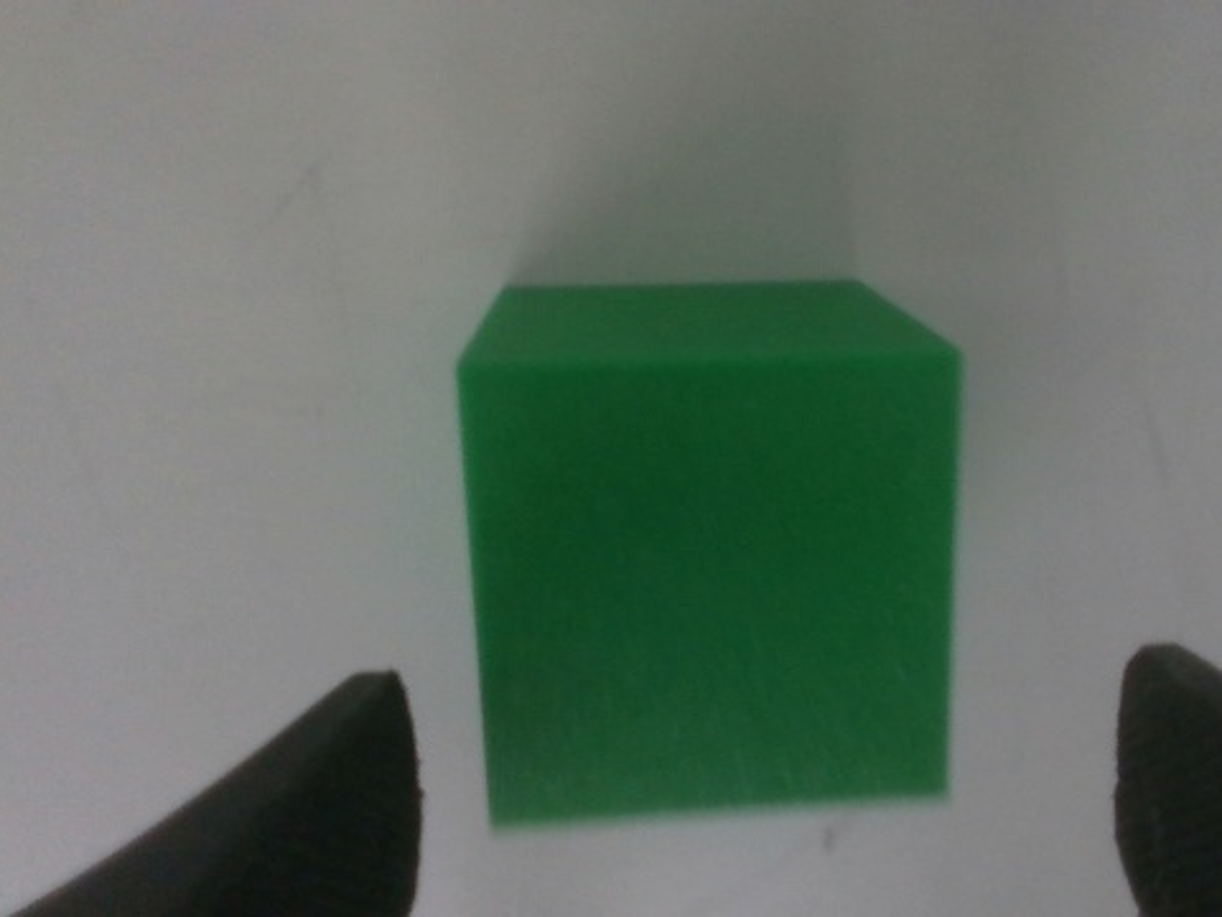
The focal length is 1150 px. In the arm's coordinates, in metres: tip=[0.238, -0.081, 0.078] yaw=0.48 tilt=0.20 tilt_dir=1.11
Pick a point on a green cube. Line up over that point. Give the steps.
Green cube: at (706, 551)
Where the gripper would land: (777, 757)
Error right in the image ≈ -0.006 m
Error up in the image ≈ 0.022 m
Image right, in the arm's axes = (cos(yaw), sin(yaw)) = (cos(0.48), sin(0.48)) = (0.887, 0.462)
Image up, in the arm's axes = (-sin(yaw), cos(yaw)) = (-0.462, 0.887)
Move = error right × image right + error up × image up = -0.006 × (0.887, 0.462) + 0.022 × (-0.462, 0.887) = (-0.015, 0.017) m
Goal = tip + move = (0.238, -0.081) + (-0.015, 0.017) = (0.223, -0.064) m
Distance to move = √((-0.015)² + 0.017²) = 0.023 m
Lined up before moving (within 0.02 m)? 0.023 ≥ 0.02, so no
